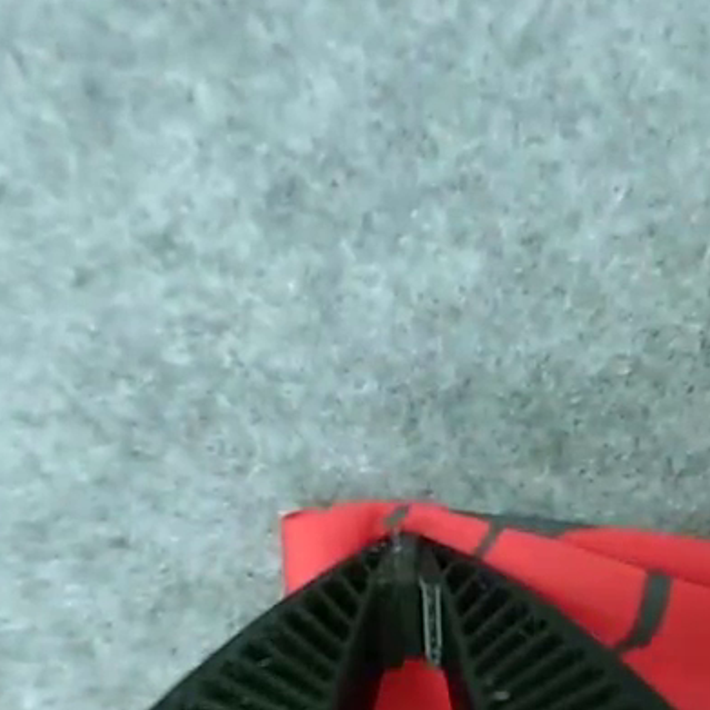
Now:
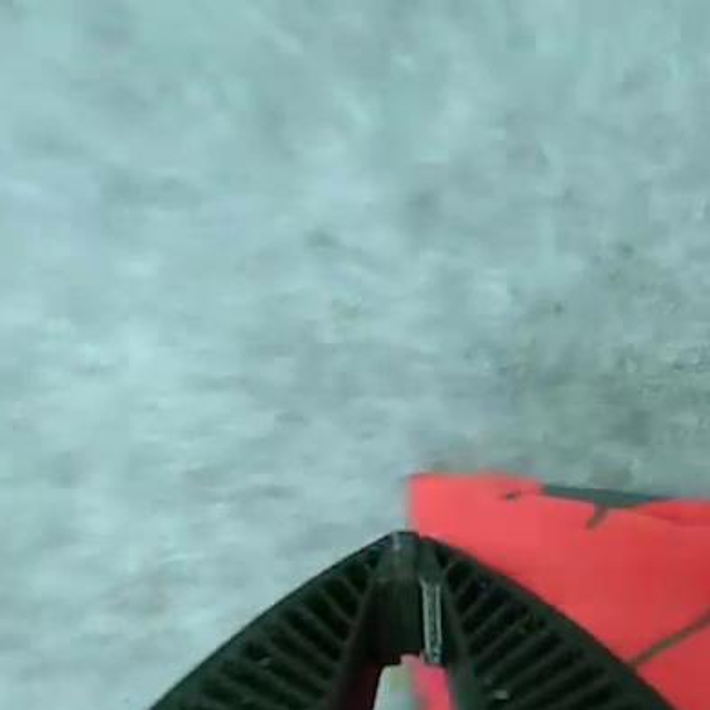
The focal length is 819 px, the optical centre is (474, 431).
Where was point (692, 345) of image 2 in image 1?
[620, 352]
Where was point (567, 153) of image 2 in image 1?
[453, 127]
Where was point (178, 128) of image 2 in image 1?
out of view
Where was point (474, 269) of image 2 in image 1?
[351, 271]
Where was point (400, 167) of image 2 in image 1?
[251, 152]
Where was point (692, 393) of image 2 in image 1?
[624, 409]
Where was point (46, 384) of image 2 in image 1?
out of view
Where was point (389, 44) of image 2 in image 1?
[225, 2]
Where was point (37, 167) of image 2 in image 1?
out of view
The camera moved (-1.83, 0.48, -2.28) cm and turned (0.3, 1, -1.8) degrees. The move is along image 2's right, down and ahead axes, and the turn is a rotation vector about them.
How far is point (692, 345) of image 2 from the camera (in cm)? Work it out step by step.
Match in image 1: (620, 352)
Lens distortion: small
Corrected for the turn = (620, 352) rotated by (-0.3, -1, 1.8) degrees = (608, 361)
Shift in x = 608 - 692 = -84 px
Pixels from centre = 608 - 474 = 134 px
Depth = (focal length * move right - pixels from centre * move ahead) / shift = (819 * (-1.83) - 134 * (-2.28)) / (-84) = (-1498.77 - (-305.52)) / (-84) = -1193.25 / (-84) = 14.2 cm
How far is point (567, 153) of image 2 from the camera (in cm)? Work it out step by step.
Match in image 1: (453, 127)
Lens distortion: small
Corrected for the turn = (453, 127) rotated by (-0.3, -1, 1.8) degrees = (448, 131)
Shift in x = 448 - 567 = -119 px
Pixels from centre = 448 - 474 = -26 px
Depth = (focal length * move right - pixels from centre * move ahead) / shift = (819 * (-1.83) - (-26) * (-2.28)) / (-119) = (-1498.77 - 59.28) / (-119) = -1558.05 / (-119) = 13.1 cm
